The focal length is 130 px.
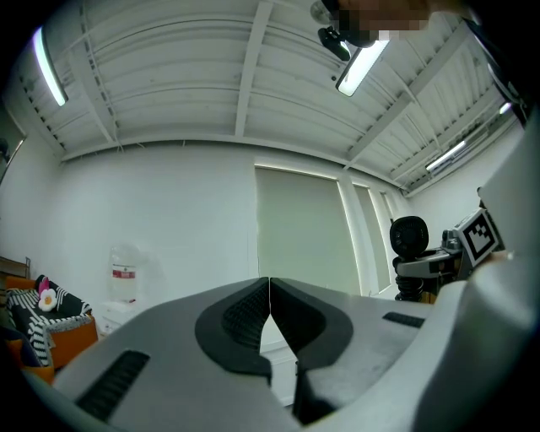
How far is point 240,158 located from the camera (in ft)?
5.13

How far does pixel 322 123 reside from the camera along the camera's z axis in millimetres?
1529

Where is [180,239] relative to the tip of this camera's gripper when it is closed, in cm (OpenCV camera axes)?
(-83.8, 16.2, 91.0)

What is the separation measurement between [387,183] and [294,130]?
10.838ft

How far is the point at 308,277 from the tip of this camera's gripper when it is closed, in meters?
1.56

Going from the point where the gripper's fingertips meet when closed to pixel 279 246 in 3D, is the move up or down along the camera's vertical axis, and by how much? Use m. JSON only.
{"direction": "down", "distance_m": 0.311}

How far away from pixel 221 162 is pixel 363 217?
2.37m

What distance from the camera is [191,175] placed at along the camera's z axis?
1282 millimetres

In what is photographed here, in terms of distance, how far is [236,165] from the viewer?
1.50m

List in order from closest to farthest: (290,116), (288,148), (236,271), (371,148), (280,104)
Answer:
(236,271), (280,104), (290,116), (288,148), (371,148)

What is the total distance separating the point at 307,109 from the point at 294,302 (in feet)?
6.45

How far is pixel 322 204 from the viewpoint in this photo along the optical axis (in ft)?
6.33

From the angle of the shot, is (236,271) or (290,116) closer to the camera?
(236,271)

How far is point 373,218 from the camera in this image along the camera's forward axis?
2.29m

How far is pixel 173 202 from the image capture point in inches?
43.87

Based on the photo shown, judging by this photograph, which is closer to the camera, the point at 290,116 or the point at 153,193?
the point at 153,193

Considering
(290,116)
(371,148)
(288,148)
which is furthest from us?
(371,148)

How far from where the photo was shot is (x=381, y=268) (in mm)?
1882

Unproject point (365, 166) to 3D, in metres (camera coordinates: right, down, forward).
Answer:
(2.013, -1.041, 2.226)

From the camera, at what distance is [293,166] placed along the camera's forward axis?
189.3 centimetres

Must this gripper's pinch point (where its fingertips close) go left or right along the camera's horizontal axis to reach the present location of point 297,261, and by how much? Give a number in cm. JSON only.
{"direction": "right", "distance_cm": 31.7}

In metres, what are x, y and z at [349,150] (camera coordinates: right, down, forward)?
(1.485, -1.224, 2.009)

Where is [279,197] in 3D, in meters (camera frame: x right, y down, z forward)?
(0.127, -0.245, 1.718)

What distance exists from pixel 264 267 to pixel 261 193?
0.92 meters

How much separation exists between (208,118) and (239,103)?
484mm

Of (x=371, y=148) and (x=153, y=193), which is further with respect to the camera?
(x=371, y=148)

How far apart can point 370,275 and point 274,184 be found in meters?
2.05
